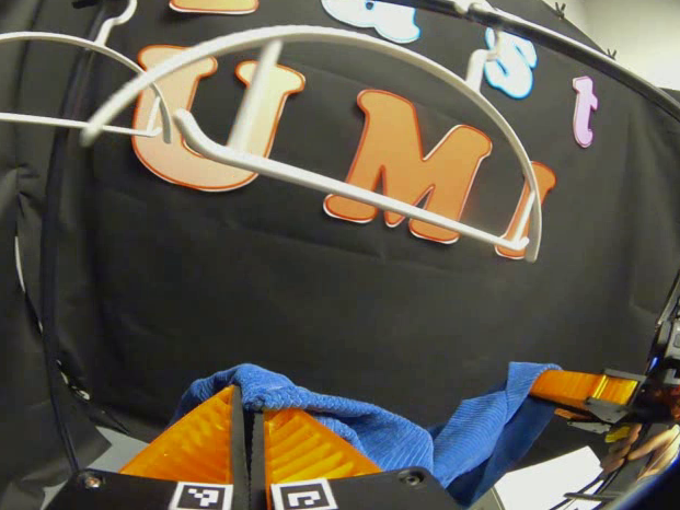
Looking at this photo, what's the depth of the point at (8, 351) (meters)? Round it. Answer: 0.49m.
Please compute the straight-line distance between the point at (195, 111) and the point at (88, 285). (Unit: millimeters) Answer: 529mm.
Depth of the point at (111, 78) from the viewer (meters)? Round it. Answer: 0.50m.
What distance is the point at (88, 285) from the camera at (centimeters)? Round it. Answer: 67cm.
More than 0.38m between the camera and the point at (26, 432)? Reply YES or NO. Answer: YES.
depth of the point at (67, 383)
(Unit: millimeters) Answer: 681mm.
